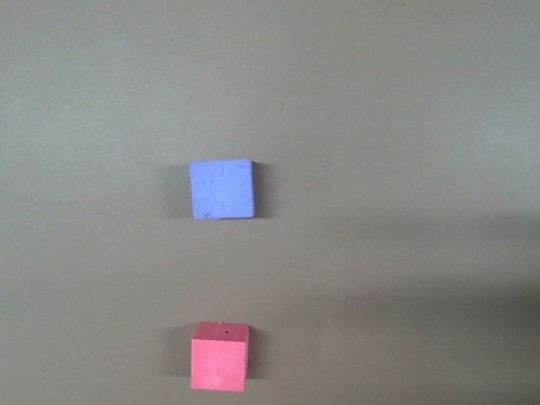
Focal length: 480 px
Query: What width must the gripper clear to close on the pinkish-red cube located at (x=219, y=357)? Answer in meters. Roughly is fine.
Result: approximately 0.06 m
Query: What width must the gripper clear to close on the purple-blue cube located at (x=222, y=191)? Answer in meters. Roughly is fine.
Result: approximately 0.06 m
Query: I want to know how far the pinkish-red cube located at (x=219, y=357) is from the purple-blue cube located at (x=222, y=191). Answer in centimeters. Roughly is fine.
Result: approximately 18 cm
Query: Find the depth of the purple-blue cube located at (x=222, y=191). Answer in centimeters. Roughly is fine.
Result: approximately 49 cm
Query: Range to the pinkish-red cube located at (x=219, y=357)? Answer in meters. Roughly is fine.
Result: approximately 0.53 m
